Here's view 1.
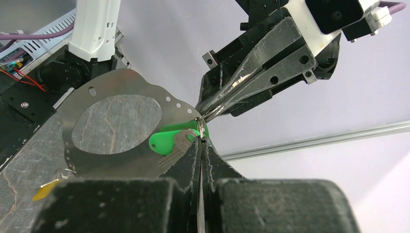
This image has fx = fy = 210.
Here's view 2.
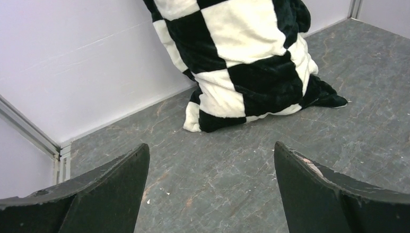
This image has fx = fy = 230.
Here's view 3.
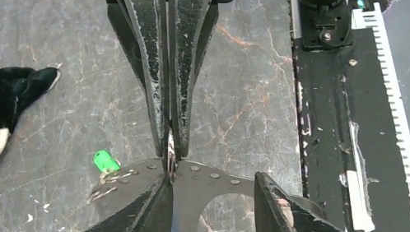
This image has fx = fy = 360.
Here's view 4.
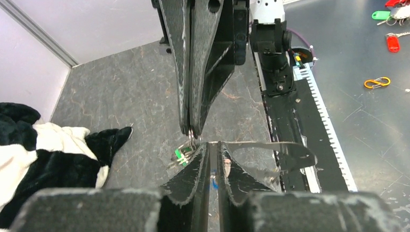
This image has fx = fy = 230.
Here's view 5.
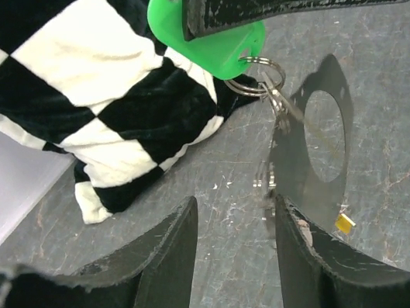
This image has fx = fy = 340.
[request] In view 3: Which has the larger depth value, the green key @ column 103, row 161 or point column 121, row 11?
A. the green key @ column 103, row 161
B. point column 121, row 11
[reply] A.
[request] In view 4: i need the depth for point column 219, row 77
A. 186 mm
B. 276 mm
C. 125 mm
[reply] A.
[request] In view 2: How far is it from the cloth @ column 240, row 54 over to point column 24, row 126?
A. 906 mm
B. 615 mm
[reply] B.
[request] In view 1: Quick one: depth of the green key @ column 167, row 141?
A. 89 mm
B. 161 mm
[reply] B.
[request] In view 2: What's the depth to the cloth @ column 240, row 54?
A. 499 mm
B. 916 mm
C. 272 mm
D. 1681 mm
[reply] A.
